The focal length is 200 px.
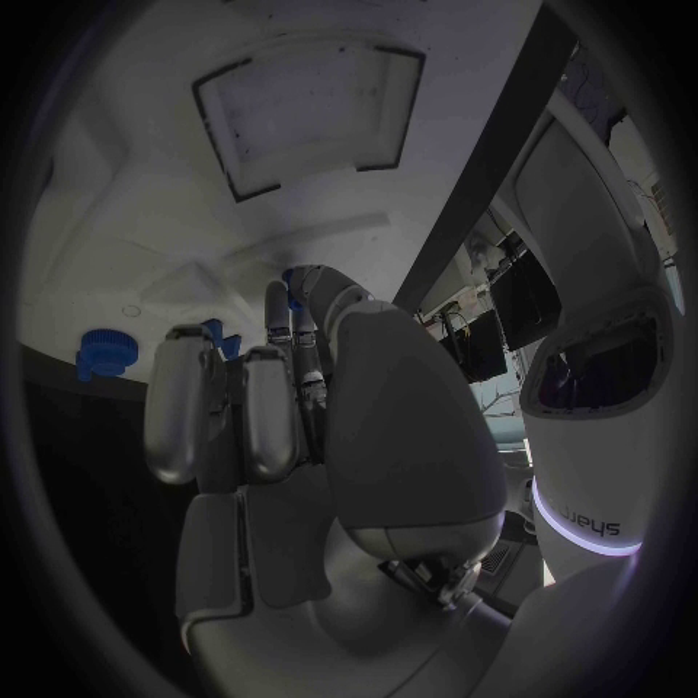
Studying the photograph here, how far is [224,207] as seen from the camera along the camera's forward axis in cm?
7.5

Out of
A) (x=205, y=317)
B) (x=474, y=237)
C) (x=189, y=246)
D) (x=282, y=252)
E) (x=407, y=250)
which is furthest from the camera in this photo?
(x=474, y=237)

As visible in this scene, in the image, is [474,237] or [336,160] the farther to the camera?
[474,237]

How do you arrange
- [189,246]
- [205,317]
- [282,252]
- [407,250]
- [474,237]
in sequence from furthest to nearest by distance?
[474,237]
[407,250]
[205,317]
[282,252]
[189,246]

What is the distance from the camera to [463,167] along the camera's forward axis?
9.2 centimetres

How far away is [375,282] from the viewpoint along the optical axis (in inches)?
7.76

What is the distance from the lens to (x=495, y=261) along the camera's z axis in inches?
32.28

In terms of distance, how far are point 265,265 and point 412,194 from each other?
101 millimetres

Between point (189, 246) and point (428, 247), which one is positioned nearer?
point (189, 246)

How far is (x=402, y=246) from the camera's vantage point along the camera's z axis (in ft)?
0.507

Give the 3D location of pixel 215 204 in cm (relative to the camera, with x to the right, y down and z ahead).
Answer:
(-6.1, -5.5, 7.1)

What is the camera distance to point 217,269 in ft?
0.345

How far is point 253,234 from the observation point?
97 mm

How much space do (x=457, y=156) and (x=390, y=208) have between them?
51mm

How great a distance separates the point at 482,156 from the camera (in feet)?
0.277

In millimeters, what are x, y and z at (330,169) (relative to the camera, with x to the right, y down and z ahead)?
(-5, -56, 64)

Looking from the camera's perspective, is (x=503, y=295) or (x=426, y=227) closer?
(x=426, y=227)

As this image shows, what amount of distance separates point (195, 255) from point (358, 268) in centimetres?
12.0

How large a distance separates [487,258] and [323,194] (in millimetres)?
1076

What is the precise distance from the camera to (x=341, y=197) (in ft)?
0.314

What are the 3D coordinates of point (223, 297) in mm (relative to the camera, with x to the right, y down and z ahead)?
(-89, -30, 126)

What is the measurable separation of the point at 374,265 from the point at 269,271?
0.291ft
